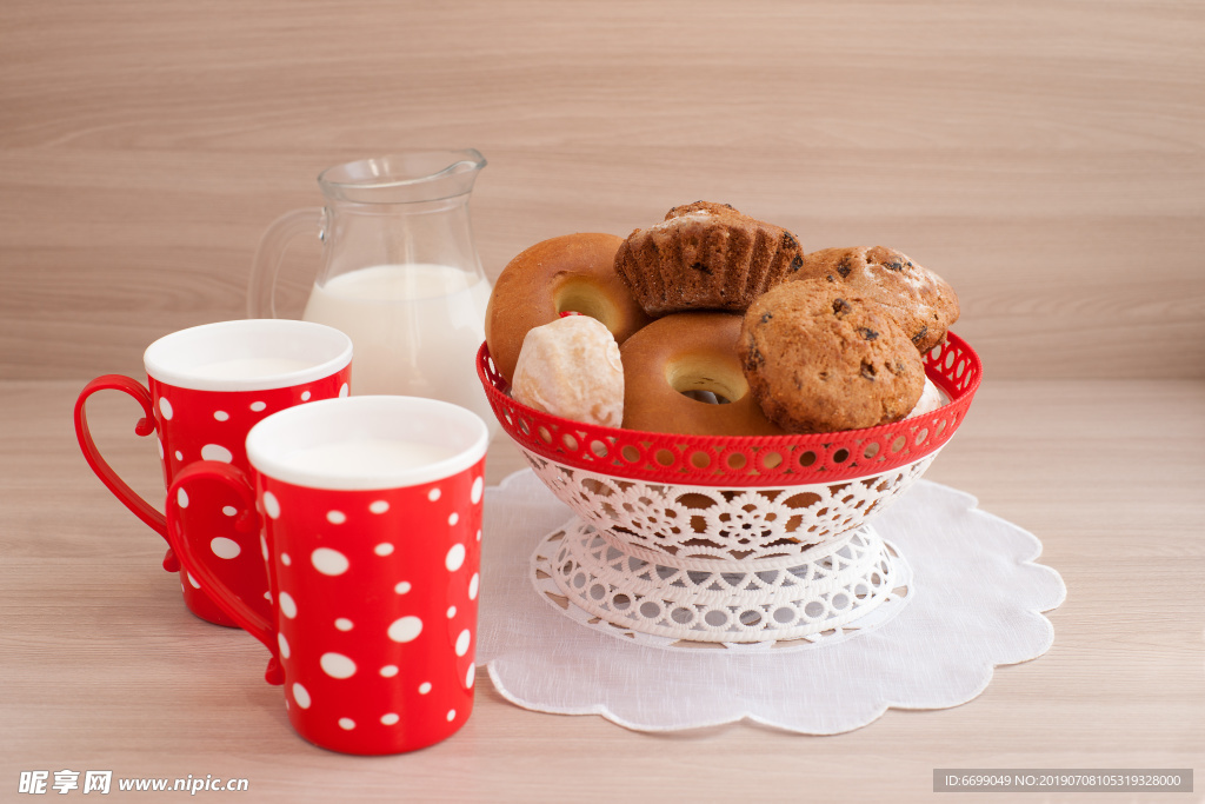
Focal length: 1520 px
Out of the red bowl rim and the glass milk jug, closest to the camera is the red bowl rim.
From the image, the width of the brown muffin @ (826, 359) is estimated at eight centimetres.
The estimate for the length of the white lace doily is twenty-seven centimetres.
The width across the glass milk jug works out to thirteen centimetres.
